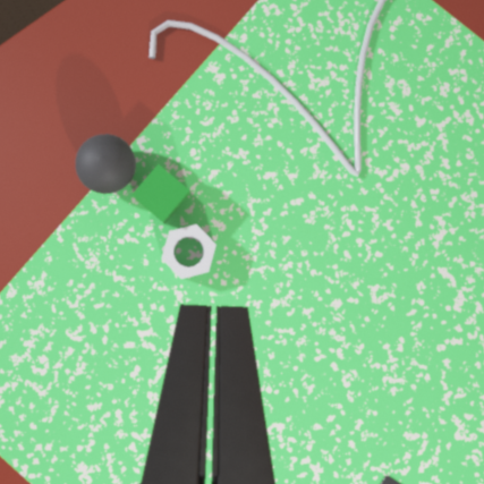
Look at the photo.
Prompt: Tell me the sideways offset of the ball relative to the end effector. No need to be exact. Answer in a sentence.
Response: Laterally, the ball lies away from the gripper tips by 0.07 metres to the left.

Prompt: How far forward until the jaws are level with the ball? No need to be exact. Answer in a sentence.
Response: For the fingertips to be even with the ball, the arm must advance 0.23 metres.

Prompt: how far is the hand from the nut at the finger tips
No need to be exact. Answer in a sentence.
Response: The distance separating the nut from the fingertips is 0.25 metres.

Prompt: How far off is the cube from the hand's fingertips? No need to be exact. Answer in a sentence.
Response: The cube lies roughly 0.25 metres from the fingertips.

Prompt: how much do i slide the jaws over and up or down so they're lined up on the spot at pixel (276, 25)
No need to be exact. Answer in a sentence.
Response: The planar move that aligns the end effector with the spot at pixel (276, 25) is 0.04 metres to the right and 0.04 metres up.

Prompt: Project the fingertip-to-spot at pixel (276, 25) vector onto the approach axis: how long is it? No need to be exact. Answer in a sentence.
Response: In the gripper's forward direction, the gap from the tips to the spot at pixel (276, 25) measures 0.32 metres.

